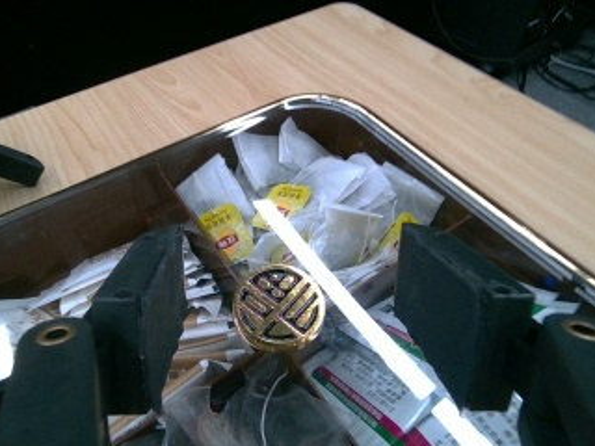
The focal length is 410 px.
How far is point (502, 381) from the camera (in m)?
0.074
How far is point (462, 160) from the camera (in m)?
0.309
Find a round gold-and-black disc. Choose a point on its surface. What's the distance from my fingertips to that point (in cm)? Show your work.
Where the fingertips would meet: pixel (287, 246), depth ≈ 11.2 cm
Round gold-and-black disc: pixel (279, 298), depth ≈ 14.5 cm
Forward = object depth - fingertip depth = 14.5 - 11.2 = 3.3 cm
Right of the fingertips ≈ 0.0 cm
Down from the fingertips ≈ 2.1 cm
Straight-line distance = √(forward² + right² + down²) = √(3.3² + 0.0² + 2.1²) = 3.9 cm
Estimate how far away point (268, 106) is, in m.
0.253
